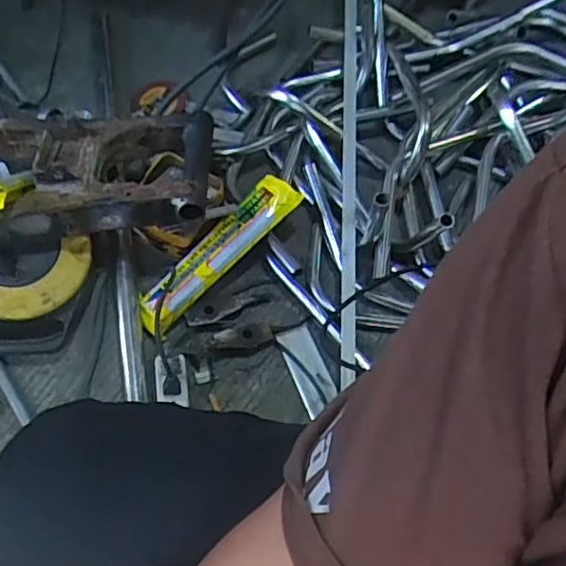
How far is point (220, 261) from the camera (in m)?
0.87
